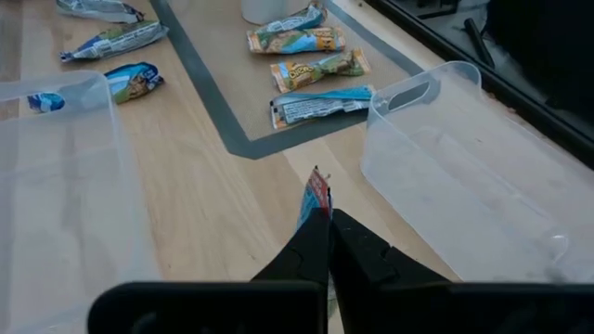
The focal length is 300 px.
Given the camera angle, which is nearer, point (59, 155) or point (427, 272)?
point (427, 272)

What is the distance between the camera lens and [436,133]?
346 mm

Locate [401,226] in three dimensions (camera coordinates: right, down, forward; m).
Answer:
(0.092, 0.051, 0.269)

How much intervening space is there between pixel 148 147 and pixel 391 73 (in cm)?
31.8

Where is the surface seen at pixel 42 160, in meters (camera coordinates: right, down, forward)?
(-0.244, -0.009, 0.285)

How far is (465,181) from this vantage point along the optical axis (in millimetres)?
306

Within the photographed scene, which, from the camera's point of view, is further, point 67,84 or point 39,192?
point 67,84

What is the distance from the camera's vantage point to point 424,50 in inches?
18.05

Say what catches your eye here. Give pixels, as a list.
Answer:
- blue granola bar (314, 198)

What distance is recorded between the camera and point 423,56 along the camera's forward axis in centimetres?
44.7

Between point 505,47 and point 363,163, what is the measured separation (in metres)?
2.442

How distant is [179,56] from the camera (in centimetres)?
40.4

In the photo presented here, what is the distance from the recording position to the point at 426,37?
470 mm

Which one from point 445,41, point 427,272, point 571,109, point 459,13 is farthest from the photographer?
point 459,13

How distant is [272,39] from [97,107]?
230mm

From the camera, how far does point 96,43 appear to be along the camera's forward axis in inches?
14.76

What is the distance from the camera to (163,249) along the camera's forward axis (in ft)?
0.791

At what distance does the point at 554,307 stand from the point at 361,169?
26.7 centimetres
